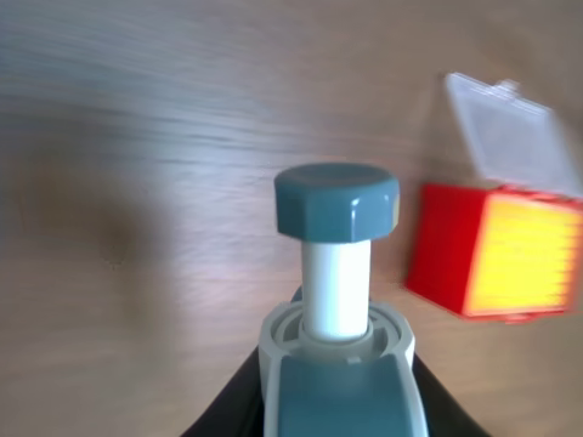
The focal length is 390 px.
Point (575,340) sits 16.3 in from the camera.
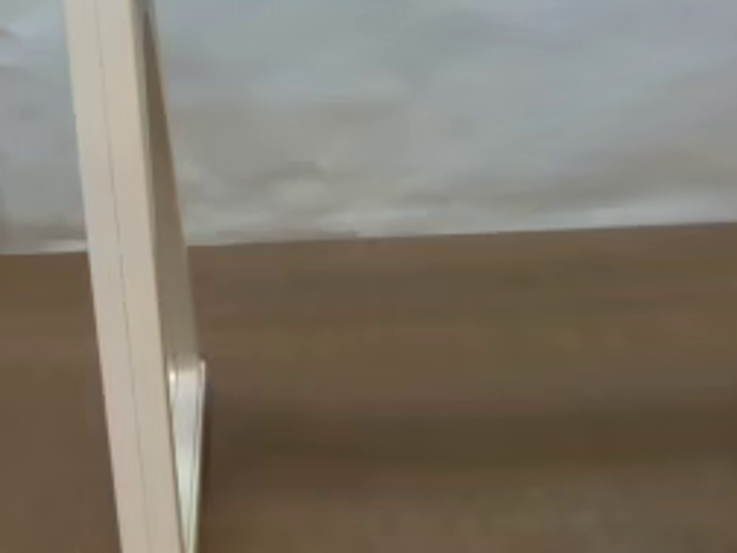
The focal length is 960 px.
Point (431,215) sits 25.4 in from the camera.
